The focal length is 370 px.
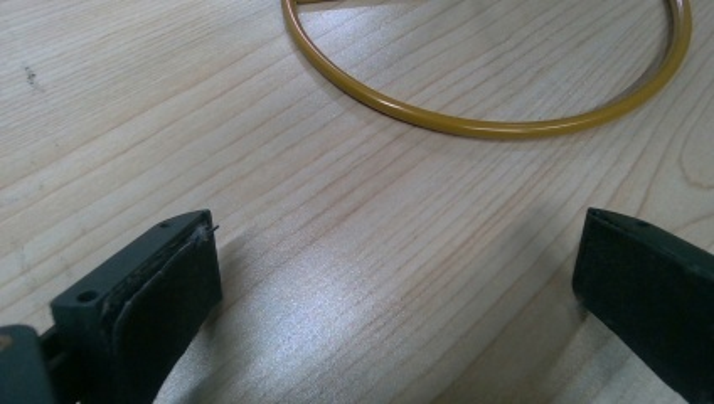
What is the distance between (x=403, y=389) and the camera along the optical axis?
8.6cm

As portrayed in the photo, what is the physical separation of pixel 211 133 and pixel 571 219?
0.374 ft

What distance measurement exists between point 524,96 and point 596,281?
71 mm

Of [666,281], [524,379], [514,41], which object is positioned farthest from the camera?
[514,41]

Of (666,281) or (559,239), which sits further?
(559,239)

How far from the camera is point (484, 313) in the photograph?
94 mm

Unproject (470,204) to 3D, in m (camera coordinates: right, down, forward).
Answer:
(0.033, 0.001, 0.107)

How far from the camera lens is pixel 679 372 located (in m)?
0.062

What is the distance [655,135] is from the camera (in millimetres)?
117

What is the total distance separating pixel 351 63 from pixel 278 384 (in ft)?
0.348

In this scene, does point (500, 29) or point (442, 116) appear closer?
point (442, 116)

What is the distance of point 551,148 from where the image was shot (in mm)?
115

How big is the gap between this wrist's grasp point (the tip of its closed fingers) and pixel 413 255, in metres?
0.016

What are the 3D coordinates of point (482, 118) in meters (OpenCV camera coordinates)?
(0.041, -0.028, 0.121)

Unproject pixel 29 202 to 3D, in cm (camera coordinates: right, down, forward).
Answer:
(-9.9, 0.0, 10.9)

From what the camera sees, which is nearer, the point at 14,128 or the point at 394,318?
the point at 394,318

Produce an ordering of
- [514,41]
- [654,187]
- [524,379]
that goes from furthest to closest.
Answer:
[514,41] → [654,187] → [524,379]

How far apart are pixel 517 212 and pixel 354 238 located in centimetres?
4.8

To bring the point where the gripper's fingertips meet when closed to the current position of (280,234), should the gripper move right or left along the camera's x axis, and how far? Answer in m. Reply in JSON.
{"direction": "left", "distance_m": 0.031}

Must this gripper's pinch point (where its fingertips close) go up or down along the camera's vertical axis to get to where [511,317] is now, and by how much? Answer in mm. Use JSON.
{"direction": "down", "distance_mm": 22}

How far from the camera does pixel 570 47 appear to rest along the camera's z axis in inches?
5.30

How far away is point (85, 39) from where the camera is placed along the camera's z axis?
14.0 cm

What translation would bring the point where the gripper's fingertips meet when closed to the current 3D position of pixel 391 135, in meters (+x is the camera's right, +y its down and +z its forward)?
(0.001, -0.029, 0.005)

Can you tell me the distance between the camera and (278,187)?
0.363 feet

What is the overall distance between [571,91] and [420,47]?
5.5 cm

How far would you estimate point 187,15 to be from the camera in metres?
0.145
